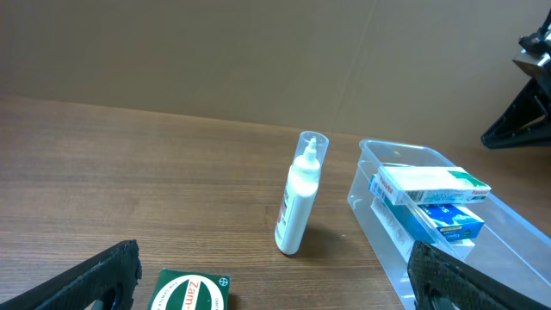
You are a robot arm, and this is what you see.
To center the gripper's aim on the green pack at [188, 291], which vertical direction in the camera picture?
down

Tell me the gap between the fingertips and the white bottle at [305, 170].
around 7 inches

So is the container at [510, 253] left of the fingers, or right of them?
right

Say whether the arm needs to shift left or right to align with the green pack at [188, 291].
left

How far must the jaws travel forward to reach the level of the container at [510, 253]?
around 6 inches

How far ahead, along the approach direction, is the green pack at [188, 291] from the gripper fingers?
around 3 inches

